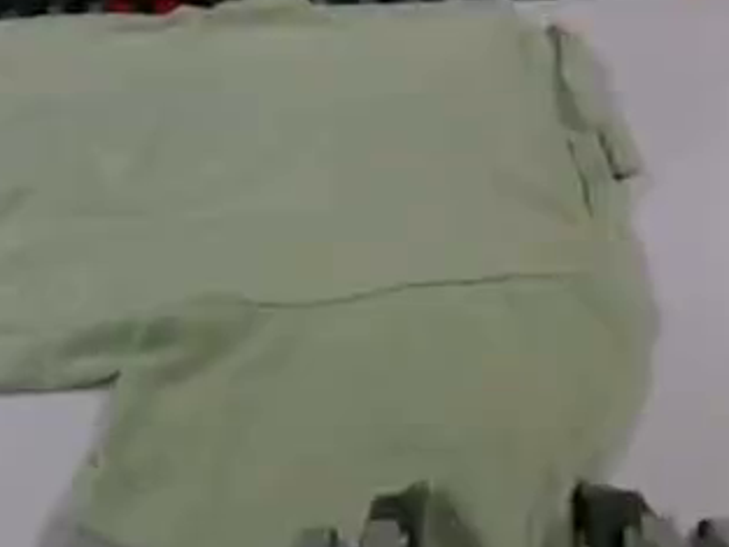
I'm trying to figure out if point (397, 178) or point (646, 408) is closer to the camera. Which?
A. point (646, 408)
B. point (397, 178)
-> A.
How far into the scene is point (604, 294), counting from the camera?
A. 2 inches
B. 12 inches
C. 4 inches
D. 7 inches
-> B.
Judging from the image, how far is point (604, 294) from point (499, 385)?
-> 3 inches
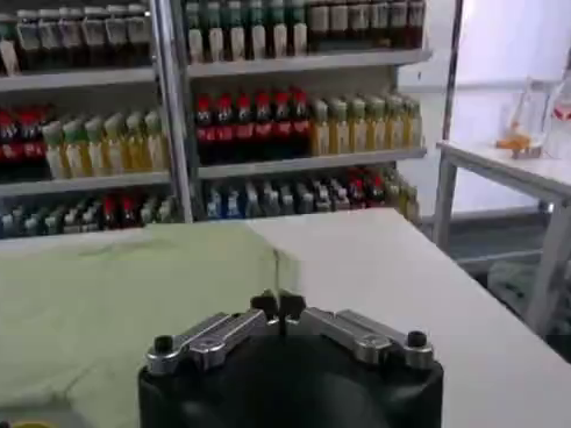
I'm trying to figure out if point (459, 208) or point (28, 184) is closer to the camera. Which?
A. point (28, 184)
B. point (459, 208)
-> A.
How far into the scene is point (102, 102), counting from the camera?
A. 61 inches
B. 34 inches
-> A.
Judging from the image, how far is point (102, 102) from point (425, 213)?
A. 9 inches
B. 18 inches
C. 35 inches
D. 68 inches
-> D.
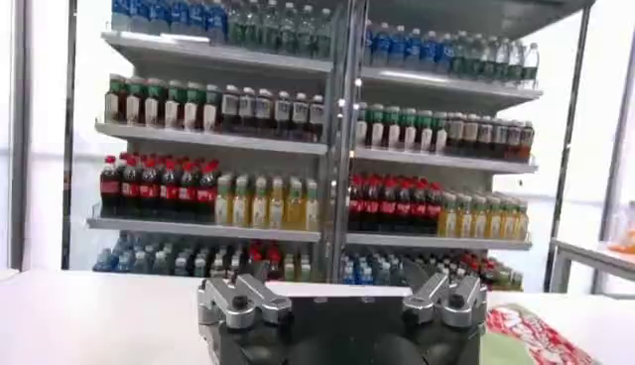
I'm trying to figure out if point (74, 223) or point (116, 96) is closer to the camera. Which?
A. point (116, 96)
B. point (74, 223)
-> A.
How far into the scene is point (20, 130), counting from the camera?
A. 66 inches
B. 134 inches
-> A.
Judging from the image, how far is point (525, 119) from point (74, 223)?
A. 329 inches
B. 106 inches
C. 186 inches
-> B.
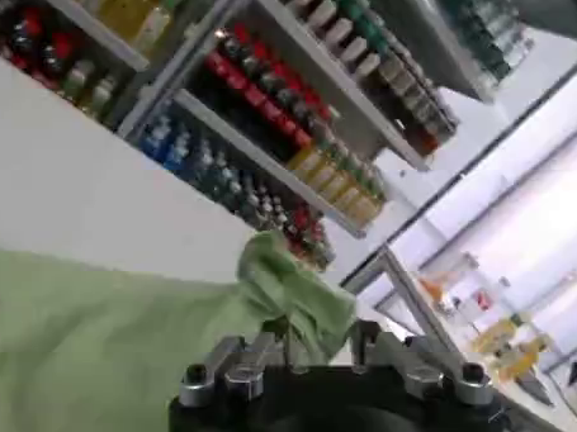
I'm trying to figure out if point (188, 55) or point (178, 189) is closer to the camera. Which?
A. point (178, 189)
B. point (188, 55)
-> A.
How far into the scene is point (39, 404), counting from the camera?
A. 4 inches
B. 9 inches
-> B.
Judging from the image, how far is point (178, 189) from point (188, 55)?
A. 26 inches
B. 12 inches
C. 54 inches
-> A.
